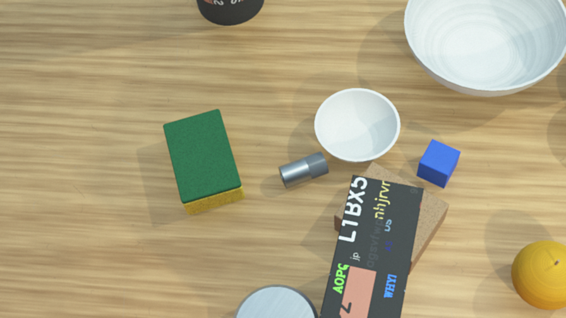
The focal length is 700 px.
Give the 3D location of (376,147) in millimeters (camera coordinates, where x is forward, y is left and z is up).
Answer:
(785, -105, 13)

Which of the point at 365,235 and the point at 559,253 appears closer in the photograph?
the point at 365,235

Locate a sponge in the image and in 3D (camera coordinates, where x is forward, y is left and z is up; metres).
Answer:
(203, 162), at (0.758, 0.086, -0.004)

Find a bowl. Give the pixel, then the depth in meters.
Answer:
(357,125), 0.802 meters

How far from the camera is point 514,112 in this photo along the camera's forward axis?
0.799 meters

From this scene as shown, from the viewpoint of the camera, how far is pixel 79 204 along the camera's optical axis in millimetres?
787

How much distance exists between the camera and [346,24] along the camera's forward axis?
2.876 feet

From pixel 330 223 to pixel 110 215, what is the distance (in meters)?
0.243

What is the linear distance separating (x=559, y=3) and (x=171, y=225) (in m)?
0.501

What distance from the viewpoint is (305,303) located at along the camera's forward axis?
677 mm

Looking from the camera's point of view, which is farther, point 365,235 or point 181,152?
point 181,152

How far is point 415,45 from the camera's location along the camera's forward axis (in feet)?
2.678

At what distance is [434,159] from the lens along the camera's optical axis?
74.2cm

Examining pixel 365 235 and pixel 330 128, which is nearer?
pixel 365 235

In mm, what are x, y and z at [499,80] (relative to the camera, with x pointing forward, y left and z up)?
(814, -252, 91)

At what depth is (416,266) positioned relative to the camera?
722 millimetres

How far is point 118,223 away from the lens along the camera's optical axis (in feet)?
2.532

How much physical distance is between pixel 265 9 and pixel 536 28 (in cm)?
33.1

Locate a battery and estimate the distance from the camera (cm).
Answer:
(303, 170), 75.7 cm

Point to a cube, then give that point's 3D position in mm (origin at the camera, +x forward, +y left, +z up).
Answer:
[438,163], at (739, -163, -5)

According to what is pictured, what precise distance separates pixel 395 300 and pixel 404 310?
0.700ft
